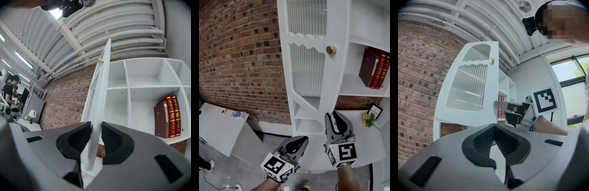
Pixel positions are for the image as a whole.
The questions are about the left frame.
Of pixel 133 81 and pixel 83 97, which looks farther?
pixel 83 97

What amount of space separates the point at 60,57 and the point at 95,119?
2341mm

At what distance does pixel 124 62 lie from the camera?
0.428 metres

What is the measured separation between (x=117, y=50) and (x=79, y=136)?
50.17 inches

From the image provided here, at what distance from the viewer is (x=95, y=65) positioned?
1203 mm

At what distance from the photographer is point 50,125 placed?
1.007 metres

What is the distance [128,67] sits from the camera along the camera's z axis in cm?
48.6

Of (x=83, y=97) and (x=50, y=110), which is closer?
(x=83, y=97)

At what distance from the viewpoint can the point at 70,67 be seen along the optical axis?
1483 mm

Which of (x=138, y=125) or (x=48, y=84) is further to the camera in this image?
(x=48, y=84)

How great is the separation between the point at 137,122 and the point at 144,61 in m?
0.554

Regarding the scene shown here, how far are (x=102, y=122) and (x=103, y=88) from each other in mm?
77

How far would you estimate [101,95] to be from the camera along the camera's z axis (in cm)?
12.7

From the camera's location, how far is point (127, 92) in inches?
11.85

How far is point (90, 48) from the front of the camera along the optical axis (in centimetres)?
119.4

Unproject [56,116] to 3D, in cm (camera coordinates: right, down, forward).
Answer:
(-83.5, 44.3, 103.6)

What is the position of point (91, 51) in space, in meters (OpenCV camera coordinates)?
(-0.076, -0.885, 0.955)
